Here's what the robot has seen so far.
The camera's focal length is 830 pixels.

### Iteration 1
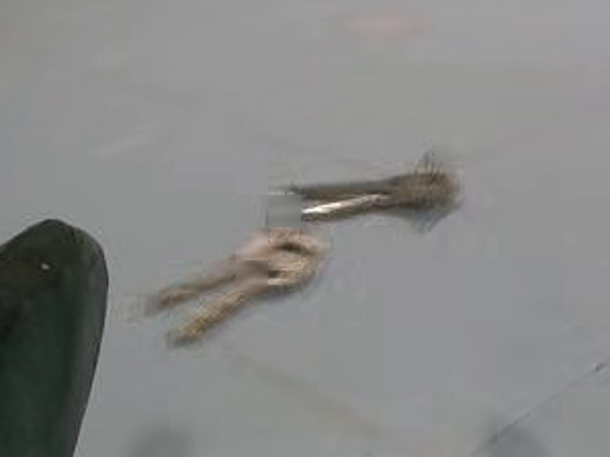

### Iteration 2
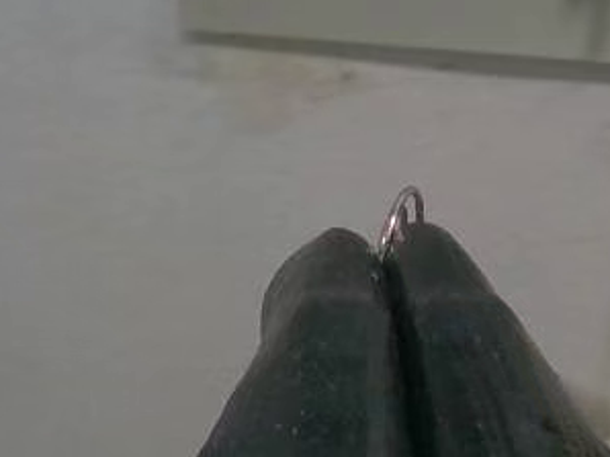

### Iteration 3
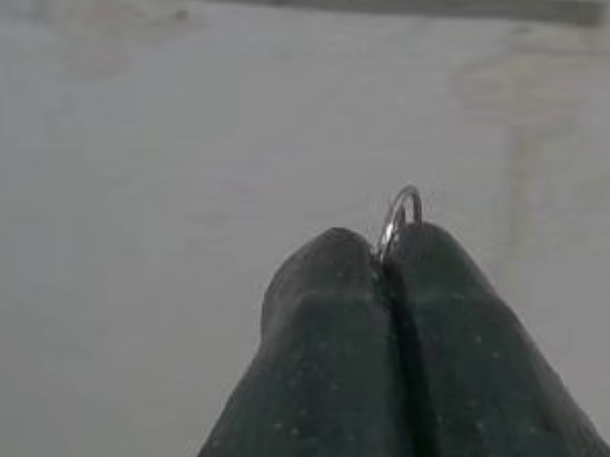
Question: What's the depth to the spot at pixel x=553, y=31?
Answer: Seen from the camera, the spot at pixel x=553, y=31 lies at a depth of 39.2 cm.

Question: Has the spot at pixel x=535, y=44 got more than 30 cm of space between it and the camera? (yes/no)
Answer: yes

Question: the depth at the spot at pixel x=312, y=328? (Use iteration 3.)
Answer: The spot at pixel x=312, y=328 lies at roughly 7.2 cm from the camera.

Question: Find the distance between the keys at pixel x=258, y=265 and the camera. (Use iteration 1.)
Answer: The keys at pixel x=258, y=265 appears at a camera distance of 25.9 cm.

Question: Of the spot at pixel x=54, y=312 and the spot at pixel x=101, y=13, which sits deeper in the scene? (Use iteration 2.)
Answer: Of the spot at pixel x=54, y=312 and the spot at pixel x=101, y=13, the more remote from the camera is the spot at pixel x=54, y=312.

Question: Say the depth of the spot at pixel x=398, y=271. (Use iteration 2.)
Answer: The spot at pixel x=398, y=271 is at a depth of 8.6 cm.

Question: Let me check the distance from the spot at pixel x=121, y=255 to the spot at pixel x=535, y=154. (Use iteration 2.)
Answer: Taking depth into account, the spot at pixel x=121, y=255 and the spot at pixel x=535, y=154 are 24.8 cm apart.

